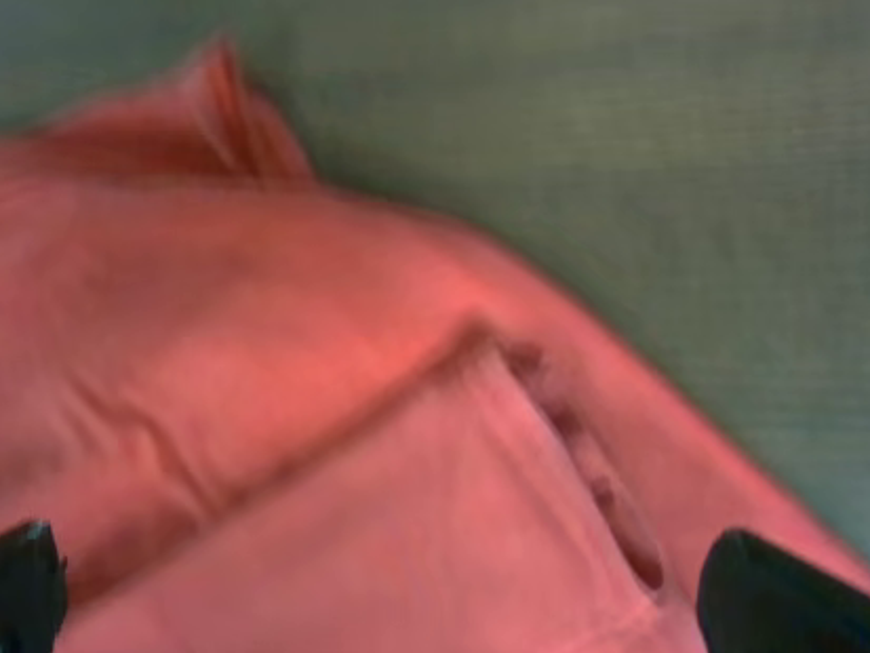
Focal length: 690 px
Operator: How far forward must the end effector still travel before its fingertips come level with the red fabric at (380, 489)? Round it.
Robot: 11 cm
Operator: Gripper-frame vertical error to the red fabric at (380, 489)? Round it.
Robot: 8 cm down
